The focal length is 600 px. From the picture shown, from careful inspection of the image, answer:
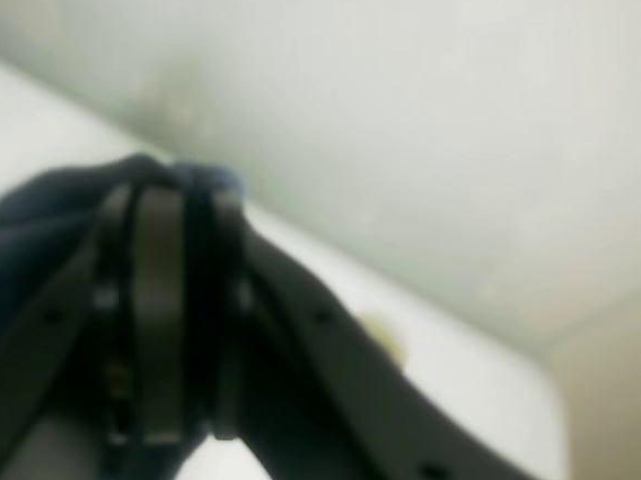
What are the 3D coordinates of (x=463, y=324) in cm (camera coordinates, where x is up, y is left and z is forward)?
(-9.1, -14.7, 69.1)

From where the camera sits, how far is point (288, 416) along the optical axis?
3.22 inches

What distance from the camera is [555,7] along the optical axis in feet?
1.651

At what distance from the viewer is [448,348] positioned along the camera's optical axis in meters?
0.656

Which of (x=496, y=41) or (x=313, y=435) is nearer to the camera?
(x=313, y=435)

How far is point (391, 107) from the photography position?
57.0 cm

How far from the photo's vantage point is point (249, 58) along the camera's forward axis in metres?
0.558

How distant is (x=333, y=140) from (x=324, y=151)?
0.014 metres

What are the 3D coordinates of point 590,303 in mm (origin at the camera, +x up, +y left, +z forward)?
(-65, -262, 672)

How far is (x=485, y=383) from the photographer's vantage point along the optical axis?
2.150 feet

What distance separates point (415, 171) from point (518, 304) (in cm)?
19.5

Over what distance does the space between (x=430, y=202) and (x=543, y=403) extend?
0.823ft

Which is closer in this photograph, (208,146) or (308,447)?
(308,447)

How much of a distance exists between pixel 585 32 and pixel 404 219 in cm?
21.9

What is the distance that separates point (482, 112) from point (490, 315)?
241 mm

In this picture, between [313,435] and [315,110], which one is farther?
[315,110]

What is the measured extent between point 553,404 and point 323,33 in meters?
0.458

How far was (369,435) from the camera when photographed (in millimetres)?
65

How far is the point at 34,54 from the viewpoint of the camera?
0.581 m

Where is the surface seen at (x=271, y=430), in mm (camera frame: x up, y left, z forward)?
(-28, 8, 89)

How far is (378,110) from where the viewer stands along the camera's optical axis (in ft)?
1.880
